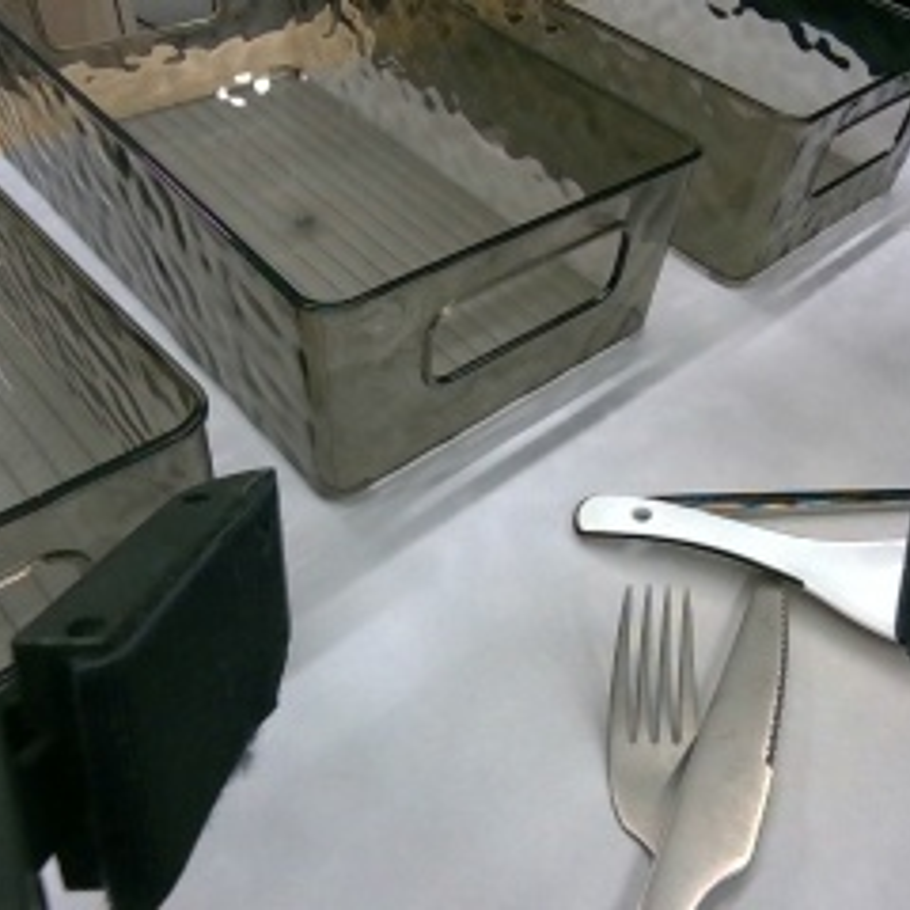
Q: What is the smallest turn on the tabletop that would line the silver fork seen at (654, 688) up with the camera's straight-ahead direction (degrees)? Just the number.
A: 7
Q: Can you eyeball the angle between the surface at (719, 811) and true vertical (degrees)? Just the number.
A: 81
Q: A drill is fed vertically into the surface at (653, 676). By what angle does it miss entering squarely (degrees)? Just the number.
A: 2
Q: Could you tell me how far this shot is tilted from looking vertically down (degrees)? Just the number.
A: 41
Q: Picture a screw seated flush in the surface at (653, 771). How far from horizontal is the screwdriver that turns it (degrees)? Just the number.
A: 90
